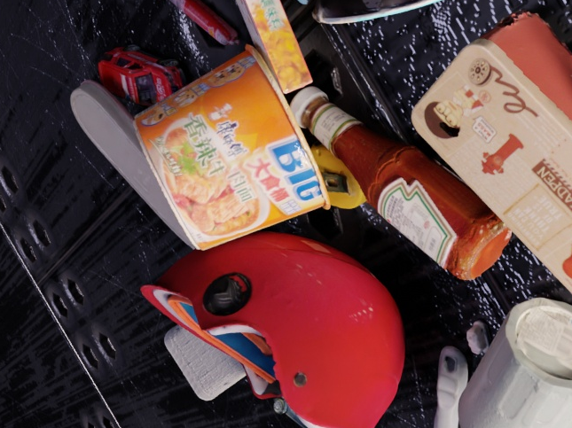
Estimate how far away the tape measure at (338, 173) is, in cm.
68.7
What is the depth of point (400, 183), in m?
0.59
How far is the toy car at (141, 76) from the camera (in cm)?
83.6
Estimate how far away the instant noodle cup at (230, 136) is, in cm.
66.0
